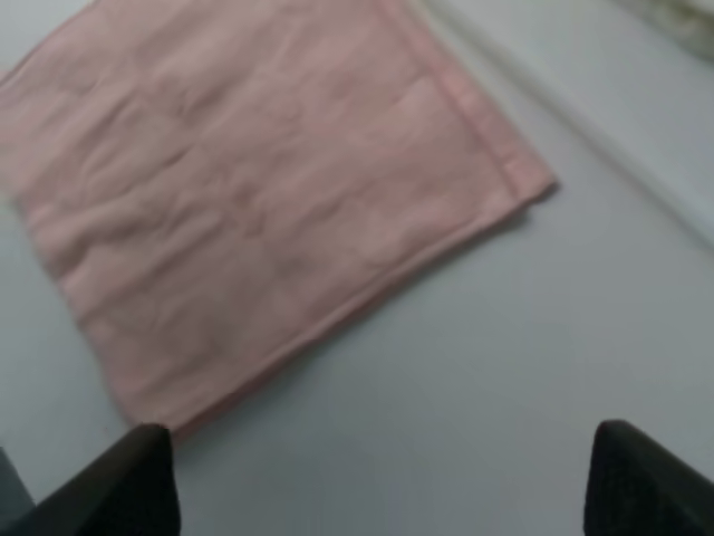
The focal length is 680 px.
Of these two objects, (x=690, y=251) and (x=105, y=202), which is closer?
(x=690, y=251)

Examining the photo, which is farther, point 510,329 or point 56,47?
point 56,47

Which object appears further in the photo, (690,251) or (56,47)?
(56,47)

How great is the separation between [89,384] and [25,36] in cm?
20.8

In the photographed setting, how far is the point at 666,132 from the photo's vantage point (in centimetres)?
28.1

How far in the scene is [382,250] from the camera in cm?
31.6

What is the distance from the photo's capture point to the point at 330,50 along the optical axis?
1.103 ft

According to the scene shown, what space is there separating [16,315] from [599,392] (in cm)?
30.4

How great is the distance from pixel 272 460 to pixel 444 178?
15.6cm

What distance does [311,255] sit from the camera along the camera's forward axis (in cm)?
32.8

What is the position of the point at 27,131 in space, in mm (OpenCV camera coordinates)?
(-190, -79, 391)

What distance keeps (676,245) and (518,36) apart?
11.4 centimetres

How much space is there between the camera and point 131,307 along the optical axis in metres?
0.35

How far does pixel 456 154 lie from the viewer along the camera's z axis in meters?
0.31

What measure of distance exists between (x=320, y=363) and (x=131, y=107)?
177mm

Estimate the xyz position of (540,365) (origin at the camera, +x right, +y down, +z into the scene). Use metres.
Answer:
(0.076, 0.040, 0.288)

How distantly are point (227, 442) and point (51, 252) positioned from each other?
0.466ft

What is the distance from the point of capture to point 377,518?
0.30 meters

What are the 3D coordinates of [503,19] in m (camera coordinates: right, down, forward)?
(0.065, -0.113, 0.310)

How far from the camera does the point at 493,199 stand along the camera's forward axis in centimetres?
30.2

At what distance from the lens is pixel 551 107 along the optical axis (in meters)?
0.30
